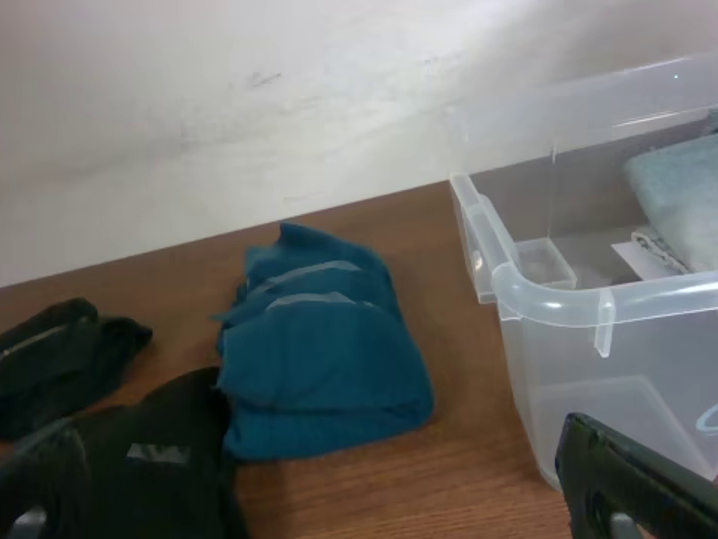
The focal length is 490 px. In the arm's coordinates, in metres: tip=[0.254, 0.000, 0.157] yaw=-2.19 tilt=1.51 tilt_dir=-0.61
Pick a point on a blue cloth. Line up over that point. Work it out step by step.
Blue cloth: pixel (322, 381)
Where the gripper would land: below the picture
Offset right in the picture ~ -0.028 m
Offset up in the picture ~ 0.142 m
Picture right, in the arm's axes = (cos(yaw), sin(yaw)) = (cos(-2.19), sin(-2.19)) = (-0.580, -0.814)
Picture up, in the arm's axes = (-sin(yaw), cos(yaw)) = (0.814, -0.580)
Move = offset right * picture right + offset up * picture up = -0.028 * (-0.580, -0.814) + 0.142 * (0.814, -0.580) = (0.132, -0.060) m
Target = tip + move = (0.254, 0.000) + (0.132, -0.060) = (0.386, -0.060) m
Length of the move = sqrt(0.132**2 + (-0.060)**2) = 0.145 m
Lined up already (within 0.02 m)? 0.145 >= 0.02, so no
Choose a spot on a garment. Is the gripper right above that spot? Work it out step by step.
Garment: pixel (50, 366)
Where the gripper would land: below the picture
Offset right in the picture ~ -0.258 m
Offset up in the picture ~ 0.233 m
Picture right, in the arm's axes = (cos(yaw), sin(yaw)) = (cos(-2.19), sin(-2.19)) = (-0.580, -0.814)
Picture up, in the arm's axes = (-sin(yaw), cos(yaw)) = (0.814, -0.580)
Move = offset right * picture right + offset up * picture up = -0.258 * (-0.580, -0.814) + 0.233 * (0.814, -0.580) = (0.339, 0.075) m
Target = tip + move = (0.254, 0.000) + (0.339, 0.075) = (0.593, 0.075) m
Length of the move = sqrt(0.339**2 + 0.075**2) = 0.347 m
Lined up (within 0.02 m)? 0.347 >= 0.02, so no
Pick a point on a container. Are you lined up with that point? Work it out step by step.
Container: pixel (664, 354)
Where the gripper would land: below the picture
Offset right in the picture ~ 0.114 m
Offset up in the picture ~ 0.073 m
Picture right, in the arm's axes = (cos(yaw), sin(yaw)) = (cos(-2.19), sin(-2.19)) = (-0.580, -0.814)
Picture up, in the arm's axes = (-sin(yaw), cos(yaw)) = (0.814, -0.580)
Move = offset right * picture right + offset up * picture up = 0.114 * (-0.580, -0.814) + 0.073 * (0.814, -0.580) = (-0.007, -0.135) m
Target = tip + move = (0.254, 0.000) + (-0.007, -0.135) = (0.247, -0.135) m
Length of the move = sqrt((-0.007)**2 + (-0.135)**2) = 0.135 m
Lined up (within 0.02 m)? 0.135 >= 0.02, so no
